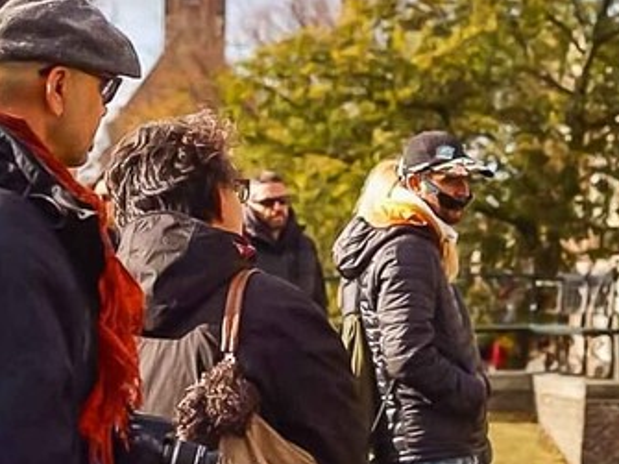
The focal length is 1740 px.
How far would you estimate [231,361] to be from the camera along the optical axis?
383cm

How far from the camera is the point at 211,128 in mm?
4246

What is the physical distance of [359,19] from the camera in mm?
27091

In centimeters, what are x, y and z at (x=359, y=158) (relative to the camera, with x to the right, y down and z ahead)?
(76, -113, 2663)

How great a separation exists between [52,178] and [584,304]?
66.5ft

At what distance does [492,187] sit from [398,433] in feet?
68.2

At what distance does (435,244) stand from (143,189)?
181cm

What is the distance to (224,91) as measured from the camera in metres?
27.8

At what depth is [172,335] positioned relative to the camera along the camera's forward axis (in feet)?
13.3

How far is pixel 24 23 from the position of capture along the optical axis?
8.89 ft

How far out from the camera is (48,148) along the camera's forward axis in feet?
8.97

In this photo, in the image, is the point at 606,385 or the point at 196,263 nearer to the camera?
the point at 196,263

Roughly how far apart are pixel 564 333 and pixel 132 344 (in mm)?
20309

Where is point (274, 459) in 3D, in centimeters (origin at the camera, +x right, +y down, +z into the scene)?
(-7, 49, 380)

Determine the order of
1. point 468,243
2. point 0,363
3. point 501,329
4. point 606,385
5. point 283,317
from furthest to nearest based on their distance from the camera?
point 468,243 → point 501,329 → point 606,385 → point 283,317 → point 0,363

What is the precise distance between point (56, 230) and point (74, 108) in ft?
0.84

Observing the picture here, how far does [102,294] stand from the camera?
268 cm

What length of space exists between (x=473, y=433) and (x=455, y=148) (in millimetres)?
984

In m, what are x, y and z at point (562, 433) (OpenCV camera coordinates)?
(2.63, 2.10, 18.00)

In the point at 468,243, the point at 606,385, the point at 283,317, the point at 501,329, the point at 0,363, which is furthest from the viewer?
the point at 468,243

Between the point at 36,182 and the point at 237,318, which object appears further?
the point at 237,318

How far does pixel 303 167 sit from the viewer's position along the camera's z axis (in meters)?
26.3

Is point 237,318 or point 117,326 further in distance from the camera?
point 237,318
